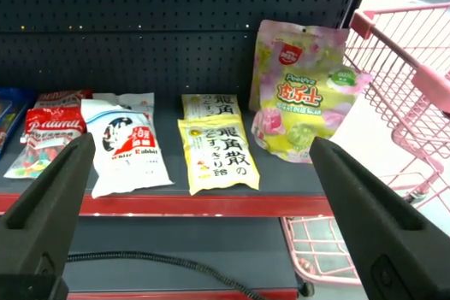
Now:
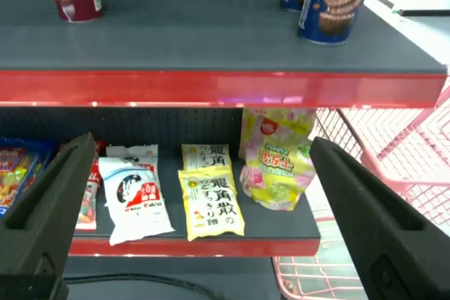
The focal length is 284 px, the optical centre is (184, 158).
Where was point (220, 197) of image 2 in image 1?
[229, 146]
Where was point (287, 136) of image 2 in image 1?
[313, 64]
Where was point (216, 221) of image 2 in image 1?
[225, 172]
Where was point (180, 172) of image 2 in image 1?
[180, 121]
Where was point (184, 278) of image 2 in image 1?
[185, 256]
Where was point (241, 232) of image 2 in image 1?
[256, 185]
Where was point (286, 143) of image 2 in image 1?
[312, 72]
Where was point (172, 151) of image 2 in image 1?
[170, 101]
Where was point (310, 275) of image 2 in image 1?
[329, 252]
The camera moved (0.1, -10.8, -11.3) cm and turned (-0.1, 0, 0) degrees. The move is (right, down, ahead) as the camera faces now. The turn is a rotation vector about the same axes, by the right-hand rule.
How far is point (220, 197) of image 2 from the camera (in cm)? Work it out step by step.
In image 1: (229, 146)
Lens distortion: small
Without the rotation = (229, 146) rotated by (0.1, 0, 0) degrees = (229, 146)
Parallax in y = 146 - 197 = -51 px
Pixels from centre = 146 - 158 = -12 px
Depth = (focal length · move down - pixels from centre · move ahead) / parallax = (284 · (-10.8) - (-12) · (-11.3)) / (-51) = (-3067.2 - 135.6) / (-51) = -3202.8 / (-51) = 62.8 cm
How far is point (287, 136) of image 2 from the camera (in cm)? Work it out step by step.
In image 1: (313, 64)
Lens distortion: small
Without the rotation = (313, 64) rotated by (0.1, 0, 0) degrees = (313, 63)
Parallax in y = 63 - 136 = -73 px
Pixels from centre = 63 - 158 = -95 px
Depth = (focal length · move down - pixels from centre · move ahead) / parallax = (284 · (-10.8) - (-95) · (-11.3)) / (-73) = (-3067.2 - 1073.5) / (-73) = -4140.7 / (-73) = 56.7 cm
